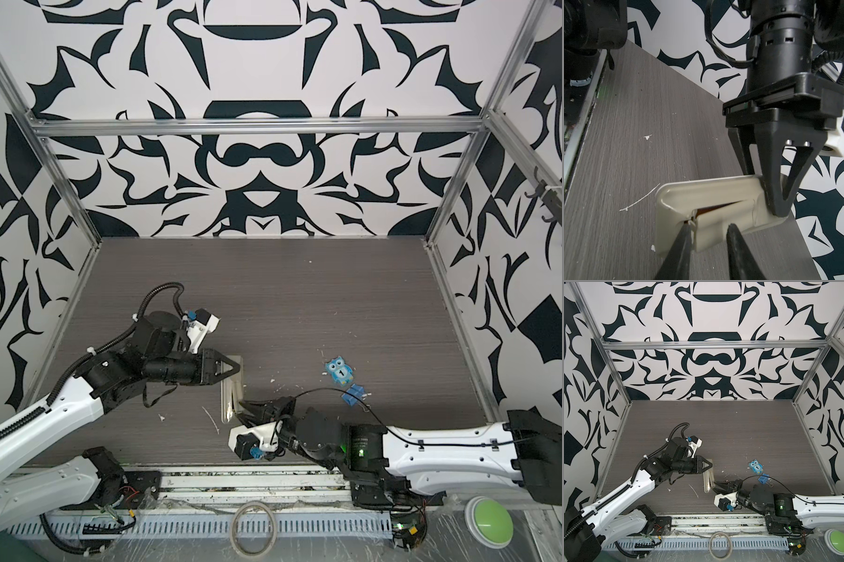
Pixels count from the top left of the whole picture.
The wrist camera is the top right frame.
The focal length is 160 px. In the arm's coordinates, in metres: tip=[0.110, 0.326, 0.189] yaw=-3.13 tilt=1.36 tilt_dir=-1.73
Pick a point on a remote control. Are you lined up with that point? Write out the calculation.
Remote control: pixel (715, 194)
Spot straight below the gripper: (708, 231)
Error right in the image ≈ -0.003 m
Error up in the image ≈ 0.019 m
Image right, in the arm's axes = (cos(yaw), sin(yaw)) = (cos(-3.13), sin(-3.13)) = (-1.000, -0.012)
Image up, in the arm's axes = (-sin(yaw), cos(yaw)) = (0.012, -1.000)
Move = error right × image right + error up × image up = -0.003 × (-1.000, -0.012) + 0.019 × (0.012, -1.000) = (0.003, -0.019) m
New position = tip + move = (0.110, 0.326) + (0.003, -0.019) = (0.113, 0.307) m
Length of the move = √(0.003² + (-0.019)²) = 0.019 m
Lined up (within 0.02 m)? 0.019 < 0.02, so yes
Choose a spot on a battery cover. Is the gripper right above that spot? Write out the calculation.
Battery cover: pixel (721, 216)
Spot straight below the gripper: (708, 231)
Error right in the image ≈ 0.007 m
Error up in the image ≈ 0.009 m
Image right, in the arm's axes = (cos(yaw), sin(yaw)) = (cos(-3.13), sin(-3.13)) = (-1.000, -0.012)
Image up, in the arm's axes = (-sin(yaw), cos(yaw)) = (0.012, -1.000)
Move = error right × image right + error up × image up = 0.007 × (-1.000, -0.012) + 0.009 × (0.012, -1.000) = (-0.007, -0.009) m
New position = tip + move = (0.110, 0.326) + (-0.007, -0.009) = (0.103, 0.317) m
Length of the move = √((-0.007)² + (-0.009)²) = 0.011 m
Lined up (within 0.02 m)? 0.011 < 0.02, so yes
